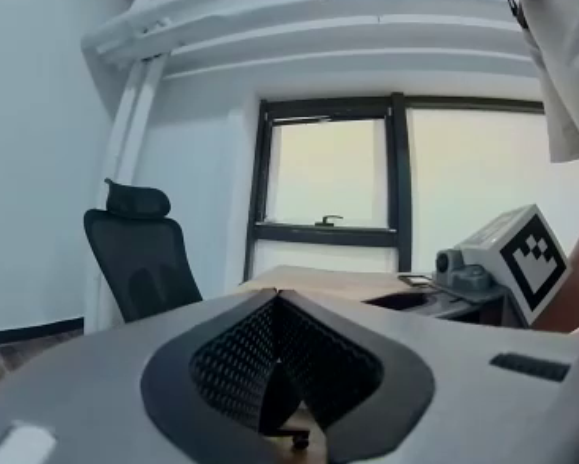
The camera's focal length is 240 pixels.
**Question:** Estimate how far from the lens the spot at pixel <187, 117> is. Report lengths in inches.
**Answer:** approximately 53.3 in

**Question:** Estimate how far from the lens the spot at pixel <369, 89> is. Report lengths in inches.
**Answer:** approximately 50.2 in

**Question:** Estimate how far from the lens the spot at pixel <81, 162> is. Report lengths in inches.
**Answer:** approximately 50.1 in

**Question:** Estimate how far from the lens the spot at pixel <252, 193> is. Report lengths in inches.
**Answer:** approximately 58.9 in

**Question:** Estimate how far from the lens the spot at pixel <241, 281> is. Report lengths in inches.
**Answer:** approximately 58.0 in

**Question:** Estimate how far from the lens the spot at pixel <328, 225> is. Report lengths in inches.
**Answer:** approximately 58.2 in

